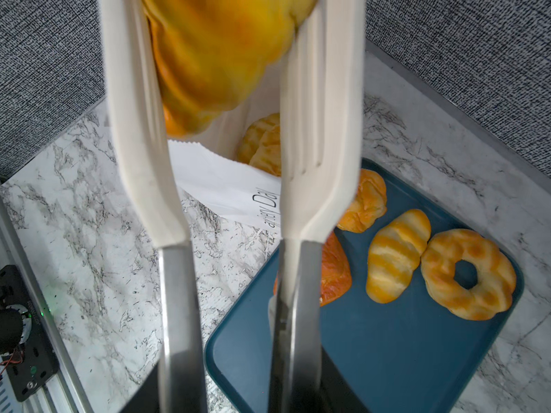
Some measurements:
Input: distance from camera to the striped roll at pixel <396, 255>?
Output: Roughly 322 mm
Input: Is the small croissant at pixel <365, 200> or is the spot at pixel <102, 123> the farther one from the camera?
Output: The spot at pixel <102, 123>
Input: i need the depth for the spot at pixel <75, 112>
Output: Roughly 465 mm
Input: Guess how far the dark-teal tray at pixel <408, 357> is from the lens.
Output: Roughly 331 mm
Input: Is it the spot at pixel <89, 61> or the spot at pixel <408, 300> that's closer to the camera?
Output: The spot at pixel <408, 300>
